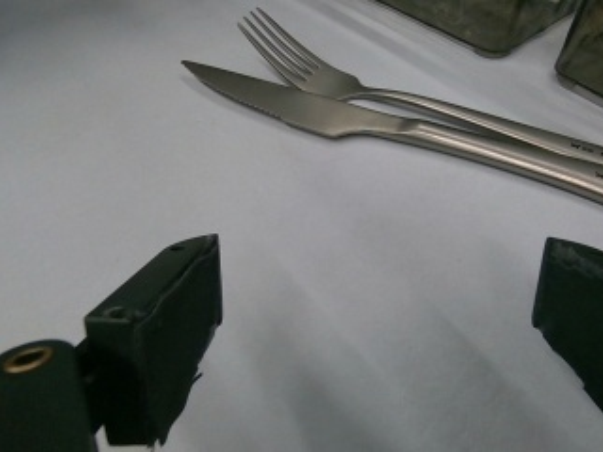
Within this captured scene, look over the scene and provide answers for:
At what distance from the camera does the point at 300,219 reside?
0.494 ft

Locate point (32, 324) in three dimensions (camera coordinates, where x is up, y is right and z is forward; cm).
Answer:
(-3.2, -8.7, 14.0)

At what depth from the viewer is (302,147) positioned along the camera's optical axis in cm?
17.3

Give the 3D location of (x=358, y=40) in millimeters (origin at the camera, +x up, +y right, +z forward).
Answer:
(100, 31, 218)

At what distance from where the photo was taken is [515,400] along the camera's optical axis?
0.104m

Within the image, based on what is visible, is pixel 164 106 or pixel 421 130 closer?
pixel 421 130

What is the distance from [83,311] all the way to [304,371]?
7.7cm

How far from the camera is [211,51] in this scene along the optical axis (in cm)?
23.0

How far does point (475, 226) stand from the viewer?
0.138m

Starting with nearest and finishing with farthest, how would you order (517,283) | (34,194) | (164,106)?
(517,283) → (34,194) → (164,106)

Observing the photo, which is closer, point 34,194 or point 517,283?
point 517,283

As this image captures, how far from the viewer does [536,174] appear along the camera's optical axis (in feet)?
0.473

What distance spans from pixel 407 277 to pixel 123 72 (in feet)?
0.626

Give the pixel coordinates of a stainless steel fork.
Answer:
(456, 110)

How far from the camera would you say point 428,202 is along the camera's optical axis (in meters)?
0.147

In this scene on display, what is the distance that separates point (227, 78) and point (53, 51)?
124 mm

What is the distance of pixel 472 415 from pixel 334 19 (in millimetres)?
215

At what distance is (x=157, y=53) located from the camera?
0.237 meters
